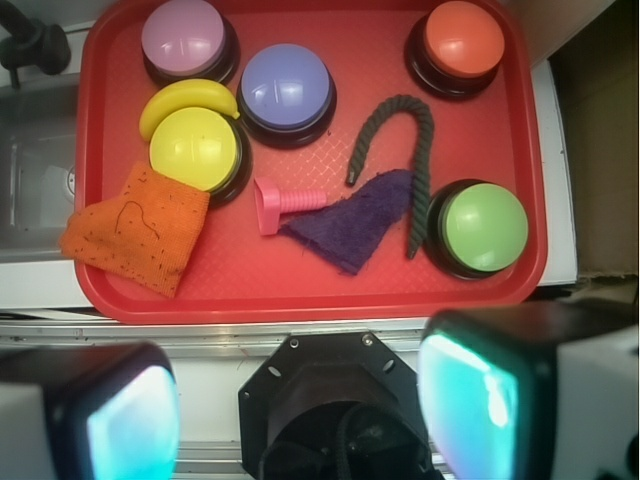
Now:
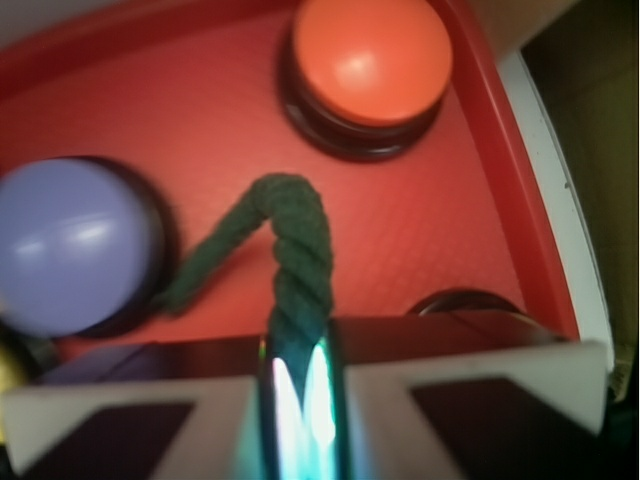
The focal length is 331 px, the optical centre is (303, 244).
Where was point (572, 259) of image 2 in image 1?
[556, 196]
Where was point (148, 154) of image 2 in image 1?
[332, 65]
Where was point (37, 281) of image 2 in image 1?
[279, 98]
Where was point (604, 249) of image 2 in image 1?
[580, 198]
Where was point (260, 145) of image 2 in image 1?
[390, 76]
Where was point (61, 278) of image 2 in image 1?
[291, 100]
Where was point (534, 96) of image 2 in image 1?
[553, 95]
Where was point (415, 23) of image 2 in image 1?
[488, 32]
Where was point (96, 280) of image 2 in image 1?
[306, 107]
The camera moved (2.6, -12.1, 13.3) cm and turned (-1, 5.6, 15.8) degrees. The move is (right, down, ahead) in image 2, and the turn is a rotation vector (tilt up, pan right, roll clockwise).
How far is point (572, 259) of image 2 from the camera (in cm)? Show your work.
In image 1: (556, 196)
Lens distortion: too large to triangulate
Depth by eye ≈ 19.0 cm
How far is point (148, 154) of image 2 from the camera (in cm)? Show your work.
In image 1: (332, 65)
Lens distortion: small
Corrected for the turn = (332, 65) rotated by (1, -5.6, -15.8) degrees = (249, 60)
Disparity in x = 249 − 148 = 101 px
Pixels from centre = 249 − 303 = -54 px
Depth = (focal length × move right − pixels from centre × move ahead) ÷ disparity = (331 × 2.6 − (-54) × 13.3) ÷ 101 = (860.6 − (-718.2)) ÷ 101 = 1578.8 ÷ 101 = 15.6 cm
